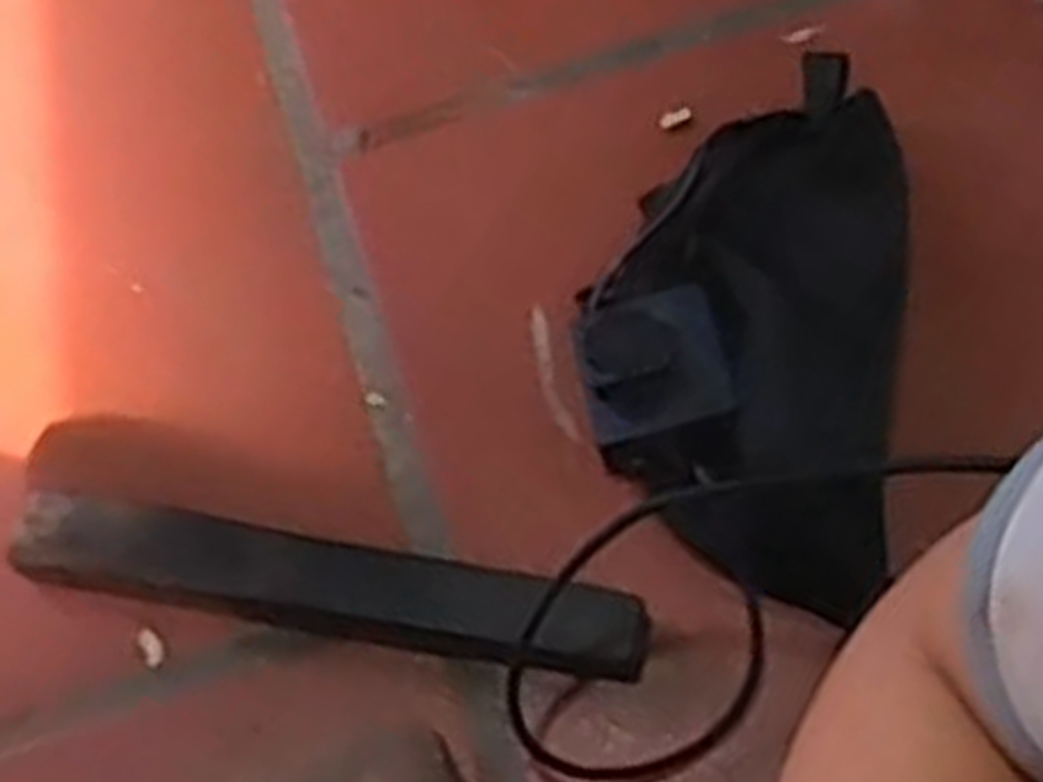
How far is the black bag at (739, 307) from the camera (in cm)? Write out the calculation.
Opposite edges: (812, 53), (775, 604)
Physical size ≈ 28.2 cm
Apparent size = √((812 − 775)² + (604 − 53)²) = 552 px
Focal length ≈ 1540 px
Depth = focal length × physical size / apparent size = 1540 × 28.2 / 552 = 78.7 cm
